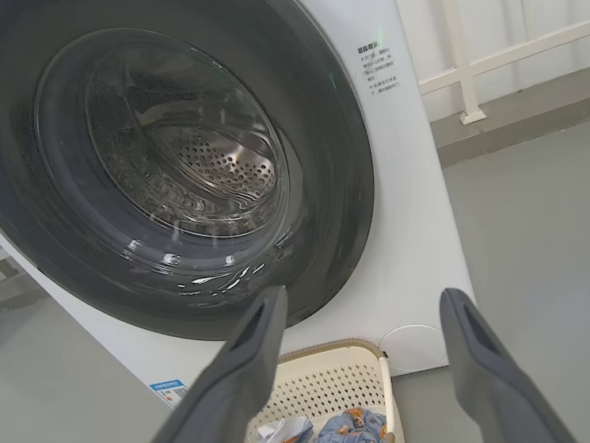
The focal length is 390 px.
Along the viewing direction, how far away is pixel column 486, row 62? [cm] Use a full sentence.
The range from the camera to pixel column 486, row 62 is 104.4 cm.

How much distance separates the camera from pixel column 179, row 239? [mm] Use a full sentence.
Measured from the camera, pixel column 179, row 239 is 558 mm away.

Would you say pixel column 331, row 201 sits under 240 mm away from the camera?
no

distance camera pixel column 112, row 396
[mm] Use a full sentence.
From where the picture was taken, pixel column 112, row 396 is about 918 mm away.

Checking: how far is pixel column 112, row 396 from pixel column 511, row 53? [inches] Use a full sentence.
The distance of pixel column 112, row 396 from pixel column 511, row 53 is about 52.0 in.

